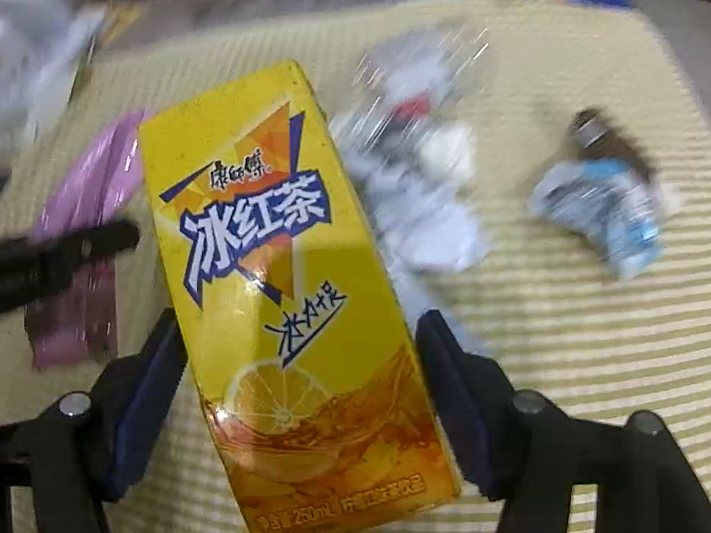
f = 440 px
### If I'm looking through this camera, how far away is the small crumpled blue-and-white packet at [603, 209]?
0.200 m

### Could you estimate how far the yellow iced-tea carton at [285, 286] is from the camera?
0.109 m

### Determine whether the yellow iced-tea carton at [285, 286] is wider than 0.11 m.
no

### What's the 3D distance the small crumpled blue-and-white packet at [603, 209] to the yellow iced-tea carton at [285, 286]?
0.195 m

